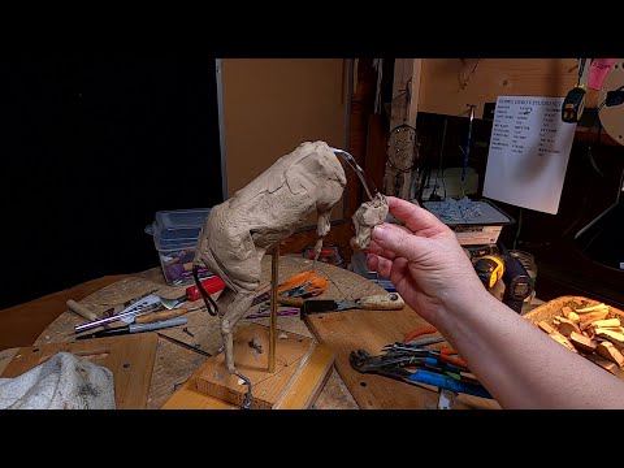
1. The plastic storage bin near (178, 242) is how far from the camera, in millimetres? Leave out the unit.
965
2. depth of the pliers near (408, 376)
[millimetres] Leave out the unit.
690
